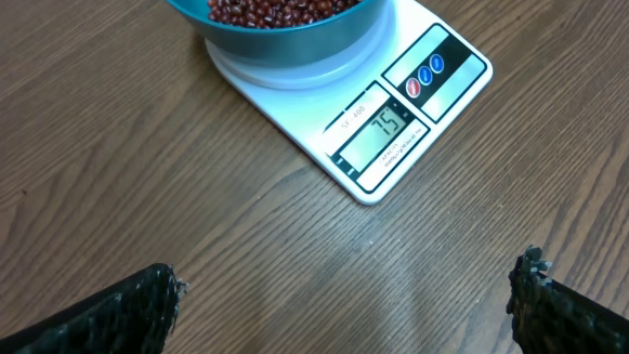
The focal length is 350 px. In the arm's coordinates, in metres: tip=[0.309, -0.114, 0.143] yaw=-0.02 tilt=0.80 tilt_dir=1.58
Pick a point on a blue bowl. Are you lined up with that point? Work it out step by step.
Blue bowl: pixel (285, 47)
Where the gripper would land if lowered straight down: (351, 284)
Gap right in the image ≈ -0.038 m
Gap up in the image ≈ 0.126 m
Image right, in the arm's axes = (cos(yaw), sin(yaw)) = (cos(-0.02), sin(-0.02)) = (1.000, -0.020)
Image up, in the arm's axes = (-sin(yaw), cos(yaw)) = (0.020, 1.000)
Move = gap right × image right + gap up × image up = -0.038 × (1.000, -0.020) + 0.126 × (0.020, 1.000) = (-0.035, 0.127) m
Target = tip + move = (0.309, -0.114) + (-0.035, 0.127) = (0.274, 0.013) m
Distance to move = √((-0.035)² + 0.127²) = 0.132 m
Lined up (within 0.02 m)? 0.132 ≥ 0.02, so no
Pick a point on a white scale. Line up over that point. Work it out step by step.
White scale: pixel (364, 105)
Where the gripper would land if lowered straight down: (351, 284)
Gap right in the image ≈ 0.009 m
Gap up in the image ≈ 0.124 m
Image right, in the arm's axes = (cos(yaw), sin(yaw)) = (cos(-0.02), sin(-0.02)) = (1.000, -0.020)
Image up, in the arm's axes = (-sin(yaw), cos(yaw)) = (0.020, 1.000)
Move = gap right × image right + gap up × image up = 0.009 × (1.000, -0.020) + 0.124 × (0.020, 1.000) = (0.011, 0.124) m
Target = tip + move = (0.309, -0.114) + (0.011, 0.124) = (0.320, 0.010) m
Distance to move = √(0.011² + 0.124²) = 0.124 m
Lined up already (within 0.02 m)? 0.124 ≥ 0.02, so no
